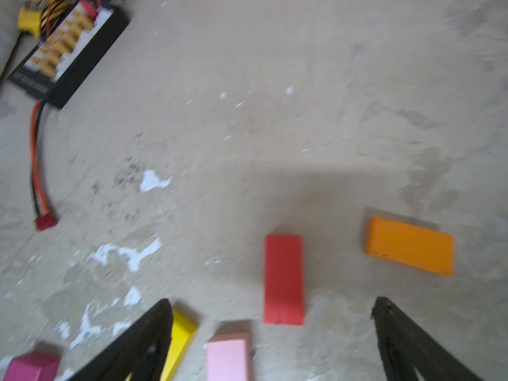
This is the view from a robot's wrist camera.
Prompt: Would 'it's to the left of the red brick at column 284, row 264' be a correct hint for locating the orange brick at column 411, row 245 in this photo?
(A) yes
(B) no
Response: (B) no

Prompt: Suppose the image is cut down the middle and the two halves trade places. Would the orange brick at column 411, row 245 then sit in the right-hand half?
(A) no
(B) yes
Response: (A) no

